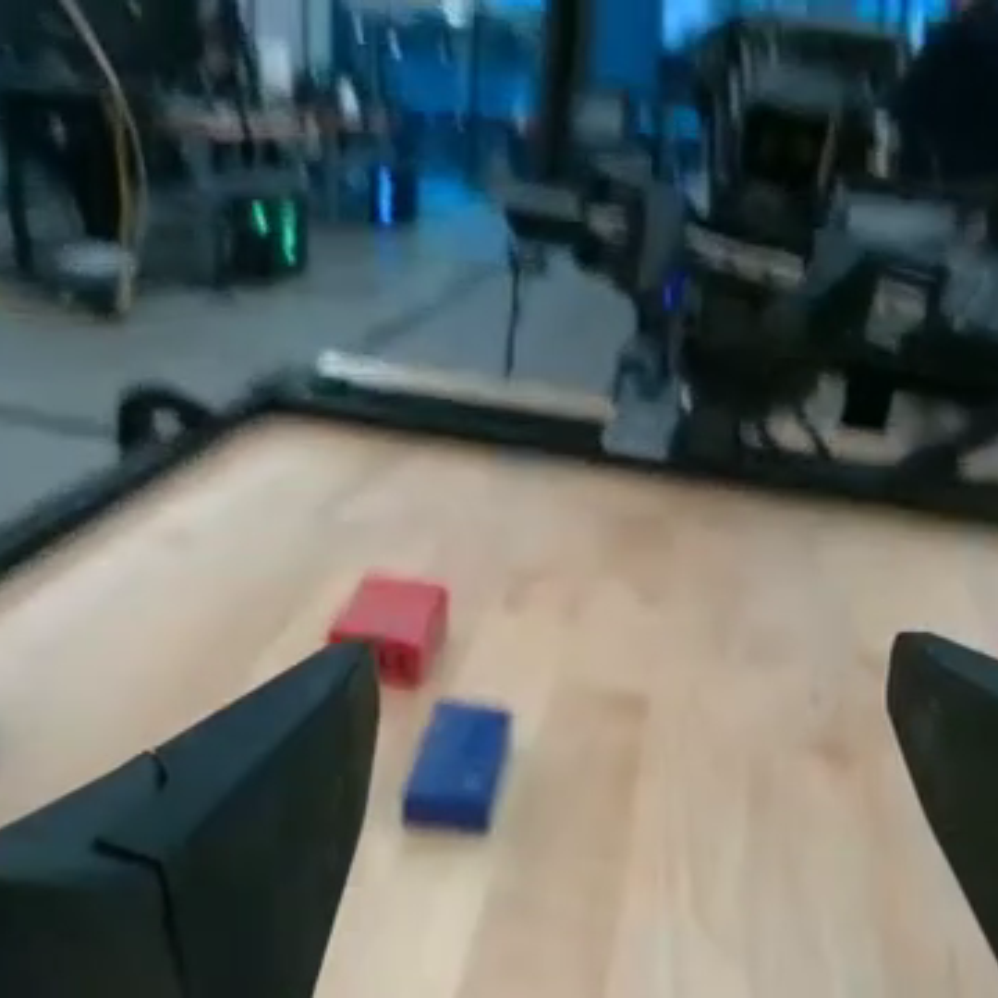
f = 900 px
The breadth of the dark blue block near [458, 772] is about 35 millimeters.
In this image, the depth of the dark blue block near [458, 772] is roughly 356 millimeters.
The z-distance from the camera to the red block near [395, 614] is 436 millimeters.
